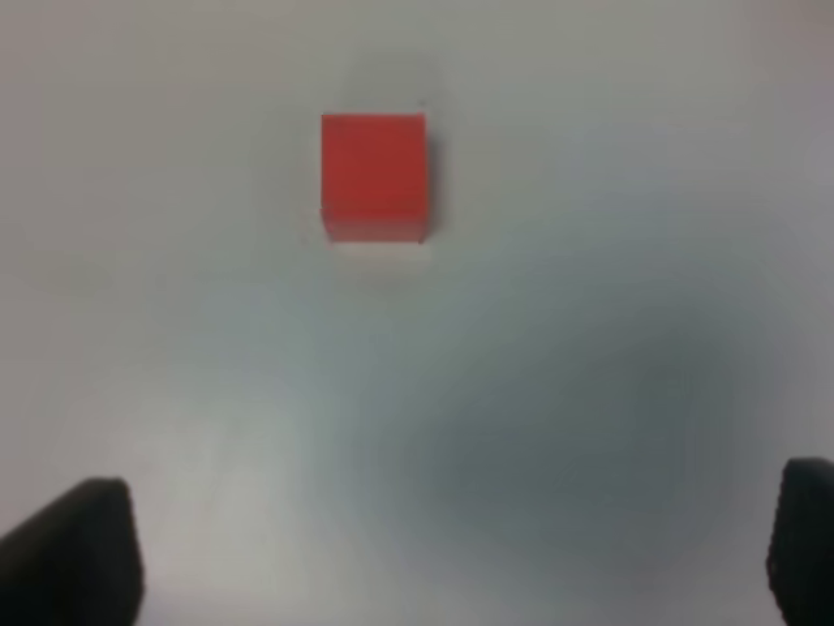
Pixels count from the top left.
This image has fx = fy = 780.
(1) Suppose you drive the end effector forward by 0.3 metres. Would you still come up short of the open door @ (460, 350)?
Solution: Not in this picture
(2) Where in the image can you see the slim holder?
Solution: Can't see any slim holder
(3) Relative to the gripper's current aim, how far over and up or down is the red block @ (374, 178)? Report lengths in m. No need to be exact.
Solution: Left 0.02 metres and up 0.02 metres
